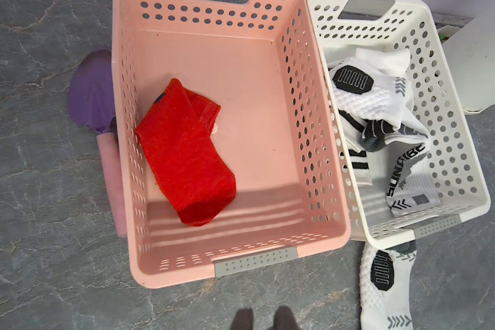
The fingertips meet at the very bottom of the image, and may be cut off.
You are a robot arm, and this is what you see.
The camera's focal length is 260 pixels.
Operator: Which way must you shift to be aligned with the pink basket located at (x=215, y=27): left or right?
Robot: Going by the photo, left.
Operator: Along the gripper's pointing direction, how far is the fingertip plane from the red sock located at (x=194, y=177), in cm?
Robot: Roughly 19.6 centimeters.
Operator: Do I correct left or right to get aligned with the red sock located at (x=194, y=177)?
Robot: Left for the red sock located at (x=194, y=177).
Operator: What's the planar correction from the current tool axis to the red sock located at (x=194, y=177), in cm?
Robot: The gripper should go 7.1 centimeters left and 4.5 centimeters down.
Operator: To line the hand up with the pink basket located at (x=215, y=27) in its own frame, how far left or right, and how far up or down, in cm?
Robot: Go 5.7 centimeters left and 9.5 centimeters up.
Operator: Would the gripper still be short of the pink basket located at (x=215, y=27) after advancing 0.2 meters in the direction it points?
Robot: Yes
